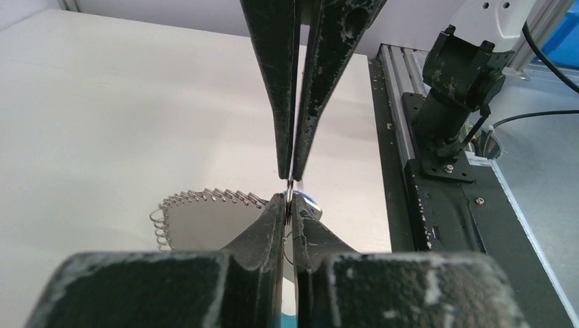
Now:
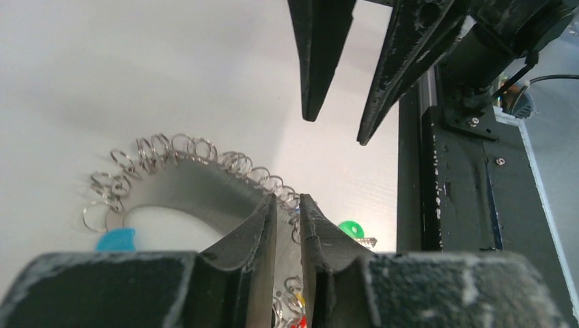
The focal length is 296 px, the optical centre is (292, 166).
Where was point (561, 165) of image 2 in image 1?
[537, 196]
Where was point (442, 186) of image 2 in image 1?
[431, 231]
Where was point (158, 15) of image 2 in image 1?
[166, 114]
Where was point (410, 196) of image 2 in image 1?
[403, 244]
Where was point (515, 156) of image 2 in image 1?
[493, 194]
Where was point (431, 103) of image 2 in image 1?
[409, 157]
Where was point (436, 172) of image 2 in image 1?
[423, 218]
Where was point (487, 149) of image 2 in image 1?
[466, 191]
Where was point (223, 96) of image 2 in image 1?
[226, 175]
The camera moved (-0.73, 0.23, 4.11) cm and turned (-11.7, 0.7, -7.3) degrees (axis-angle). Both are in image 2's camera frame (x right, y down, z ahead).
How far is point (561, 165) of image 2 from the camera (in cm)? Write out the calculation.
In image 1: (537, 196)
Lens distortion: small
Corrected for the turn = (537, 196) rotated by (11.7, -0.7, 7.3) degrees = (527, 166)
Parallax in x = 527 - 561 = -34 px
Pixels from centre = 527 - 292 = 235 px
Depth = (focal length · move right - pixels from centre · move ahead) / parallax = (296 · (-0.73) - 235 · 4.11) / (-34) = (-216.08 - 965.85) / (-34) = -1181.93 / (-34) = 34.8 cm
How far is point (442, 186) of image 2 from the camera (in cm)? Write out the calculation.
In image 1: (431, 231)
Lens distortion: small
Corrected for the turn = (431, 231) rotated by (11.7, -0.7, 7.3) degrees = (417, 186)
Parallax in x = 417 - 442 = -25 px
Pixels from centre = 417 - 292 = 125 px
Depth = (focal length · move right - pixels from centre · move ahead) / parallax = (296 · (-0.73) - 125 · 4.11) / (-25) = (-216.08 - 513.75) / (-25) = -729.83 / (-25) = 29.2 cm
